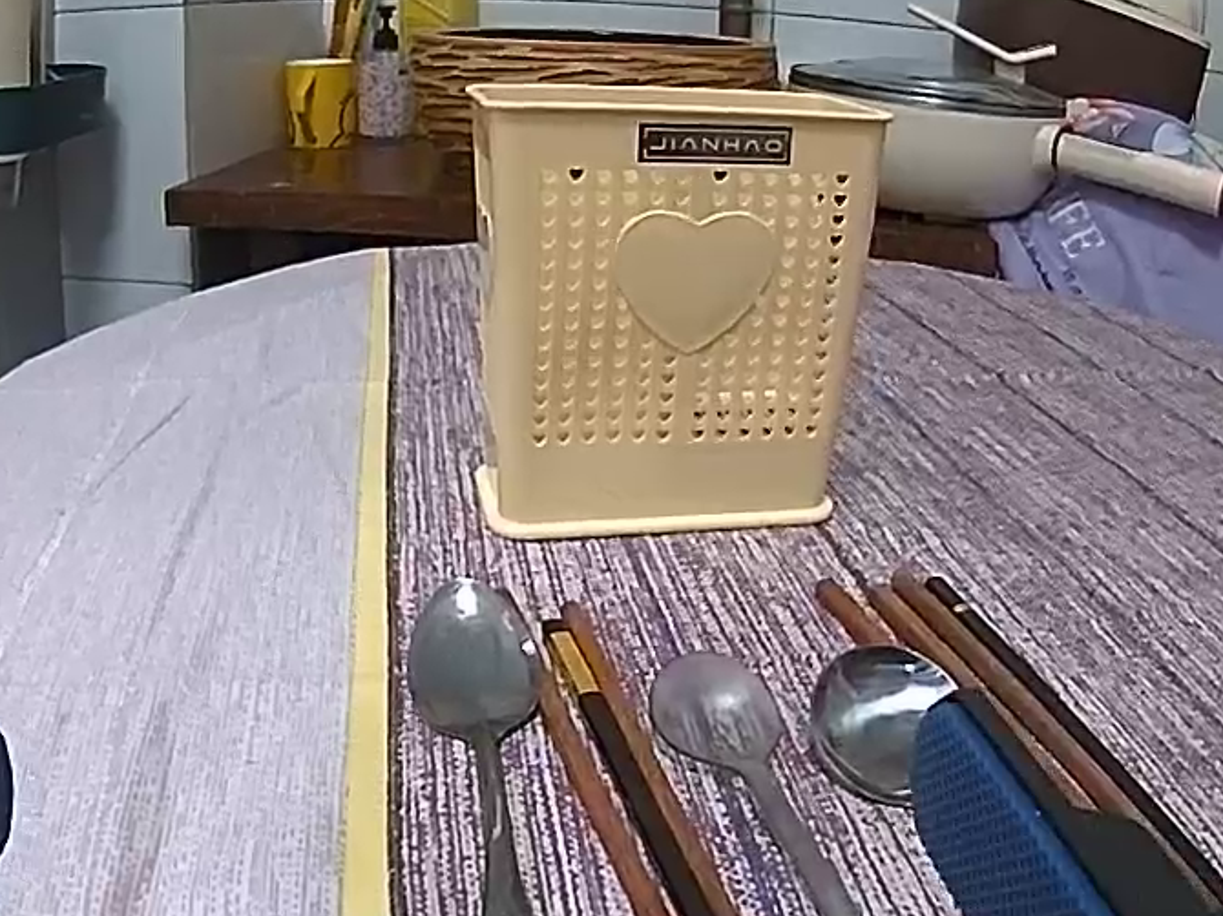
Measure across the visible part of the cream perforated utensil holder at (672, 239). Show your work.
True size ≈ 13.2 cm
Edge pixels: (484, 311), (855, 311)
Size in the image = 855 - 484 = 371 px
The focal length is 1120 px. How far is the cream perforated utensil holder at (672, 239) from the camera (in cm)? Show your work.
Distance = focal length · true size / size in the image = 1120 · 13.2 / 371 = 39.8 cm
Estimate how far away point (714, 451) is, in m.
0.398
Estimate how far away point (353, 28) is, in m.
1.376
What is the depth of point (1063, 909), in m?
0.073
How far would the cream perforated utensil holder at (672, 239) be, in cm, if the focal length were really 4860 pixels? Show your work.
Distance = focal length · true size / size in the image = 4860 · 13.2 / 371 = 172.9 cm
